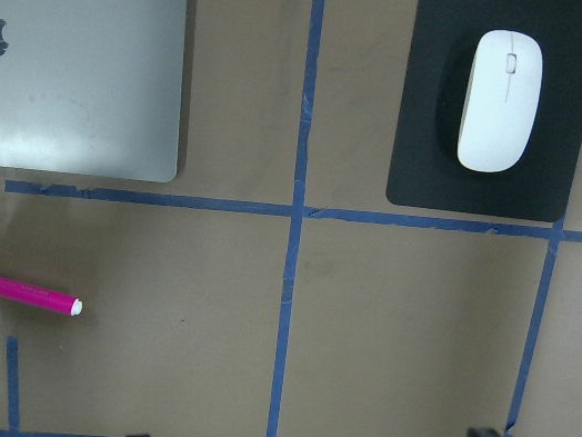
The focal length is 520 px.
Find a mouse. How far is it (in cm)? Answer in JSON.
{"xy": [501, 103], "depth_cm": 41.1}
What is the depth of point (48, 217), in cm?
43.7
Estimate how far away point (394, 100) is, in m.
0.429
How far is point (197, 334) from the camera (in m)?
0.471
